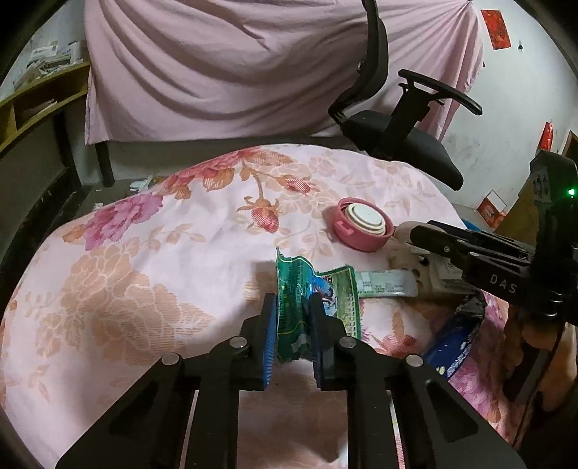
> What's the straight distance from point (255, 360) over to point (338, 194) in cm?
19
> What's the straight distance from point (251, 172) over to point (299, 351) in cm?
18
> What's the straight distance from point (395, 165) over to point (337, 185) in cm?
12
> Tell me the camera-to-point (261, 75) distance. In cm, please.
69
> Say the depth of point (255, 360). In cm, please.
7
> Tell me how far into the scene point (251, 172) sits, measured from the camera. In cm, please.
22
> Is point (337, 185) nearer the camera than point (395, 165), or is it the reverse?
point (337, 185)
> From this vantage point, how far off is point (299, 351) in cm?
10
